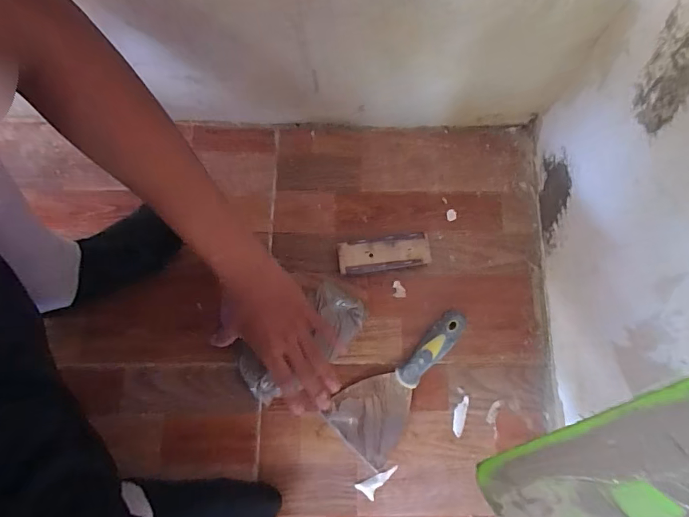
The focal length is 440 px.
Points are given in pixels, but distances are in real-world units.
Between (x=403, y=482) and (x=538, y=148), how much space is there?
0.45 meters

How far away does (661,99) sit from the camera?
325 millimetres

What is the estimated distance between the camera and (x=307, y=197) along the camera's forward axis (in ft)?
2.02

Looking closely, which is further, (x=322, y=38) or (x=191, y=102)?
(x=191, y=102)

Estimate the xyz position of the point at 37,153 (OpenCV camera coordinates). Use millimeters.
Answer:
(-418, -144, 648)

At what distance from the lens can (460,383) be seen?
0.54 m

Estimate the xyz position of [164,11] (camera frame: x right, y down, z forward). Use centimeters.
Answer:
(-16.2, -22.5, 41.9)

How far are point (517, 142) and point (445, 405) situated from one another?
370 mm

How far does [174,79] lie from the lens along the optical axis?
0.53 metres

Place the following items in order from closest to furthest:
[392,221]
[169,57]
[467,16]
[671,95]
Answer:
[671,95] < [467,16] < [169,57] < [392,221]

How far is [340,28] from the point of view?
16.99 inches

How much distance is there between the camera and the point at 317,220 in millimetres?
608

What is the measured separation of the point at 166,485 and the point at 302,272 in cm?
28.7

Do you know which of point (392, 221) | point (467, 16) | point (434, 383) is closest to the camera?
point (467, 16)

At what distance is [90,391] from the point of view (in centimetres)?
58.0

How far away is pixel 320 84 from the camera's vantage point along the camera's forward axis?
1.729ft

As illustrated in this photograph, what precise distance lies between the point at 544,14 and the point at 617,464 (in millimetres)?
412

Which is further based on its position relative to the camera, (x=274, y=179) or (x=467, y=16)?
(x=274, y=179)

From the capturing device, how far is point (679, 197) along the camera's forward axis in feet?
1.01

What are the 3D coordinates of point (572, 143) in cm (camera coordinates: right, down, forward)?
(26.2, -13.1, 48.6)

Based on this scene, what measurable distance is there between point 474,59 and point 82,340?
58.0 centimetres

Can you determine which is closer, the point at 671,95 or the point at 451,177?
the point at 671,95

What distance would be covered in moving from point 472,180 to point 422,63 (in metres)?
0.18
